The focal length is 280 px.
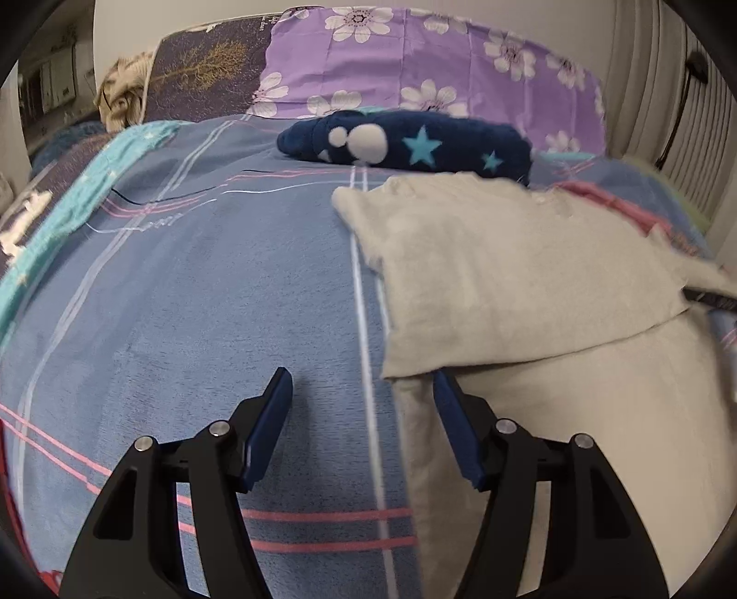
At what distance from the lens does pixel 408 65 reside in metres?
0.71

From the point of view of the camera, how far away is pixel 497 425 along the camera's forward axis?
0.07 meters

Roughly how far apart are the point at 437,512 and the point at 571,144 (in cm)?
131.4

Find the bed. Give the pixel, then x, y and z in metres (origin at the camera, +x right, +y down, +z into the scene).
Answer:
[184, 277], at (-0.136, -0.018, 0.184)

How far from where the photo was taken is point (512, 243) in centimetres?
20.9

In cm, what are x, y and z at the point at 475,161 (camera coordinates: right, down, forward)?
(14.3, -17.9, 31.4)

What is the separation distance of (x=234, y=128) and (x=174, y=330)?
0.52 meters

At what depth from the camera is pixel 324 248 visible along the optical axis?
0.653ft

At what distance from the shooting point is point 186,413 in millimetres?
115

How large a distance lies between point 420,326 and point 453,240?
0.310ft

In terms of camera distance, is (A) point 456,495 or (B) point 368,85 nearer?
(A) point 456,495

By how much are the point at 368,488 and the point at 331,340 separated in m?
0.08

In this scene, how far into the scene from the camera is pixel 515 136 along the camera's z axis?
28.4 centimetres

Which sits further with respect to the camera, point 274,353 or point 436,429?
point 274,353

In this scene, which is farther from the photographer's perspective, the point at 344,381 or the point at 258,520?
the point at 344,381

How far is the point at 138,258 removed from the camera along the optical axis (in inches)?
8.65

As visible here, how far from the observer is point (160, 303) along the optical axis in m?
0.17

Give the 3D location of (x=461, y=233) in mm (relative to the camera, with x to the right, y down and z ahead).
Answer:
(77, -53, 212)
